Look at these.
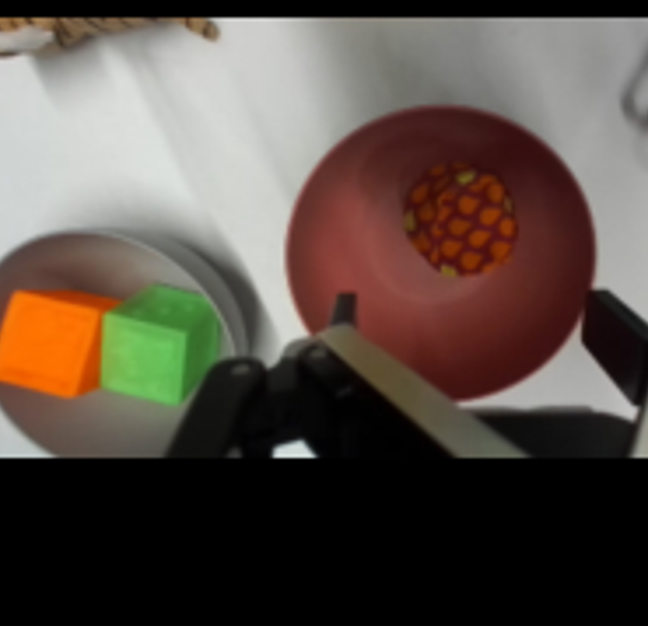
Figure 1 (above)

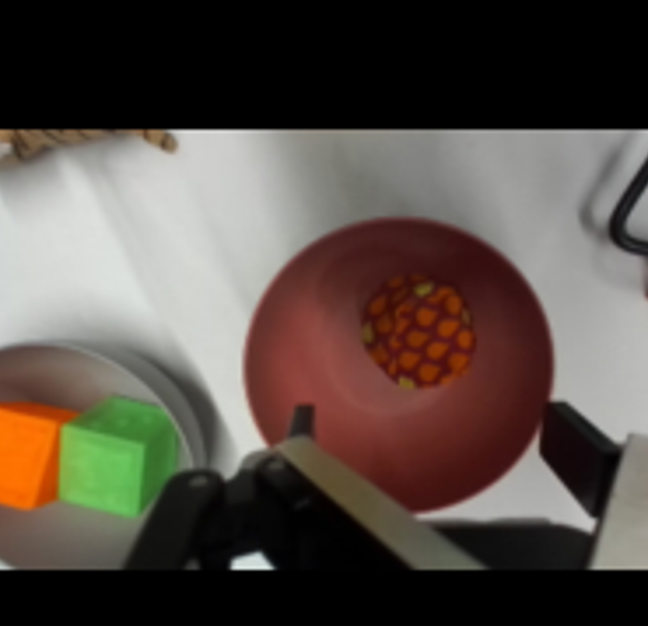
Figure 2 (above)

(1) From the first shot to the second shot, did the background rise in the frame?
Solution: no
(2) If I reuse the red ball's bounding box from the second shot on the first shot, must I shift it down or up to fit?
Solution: up
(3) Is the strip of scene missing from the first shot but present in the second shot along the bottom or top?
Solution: top
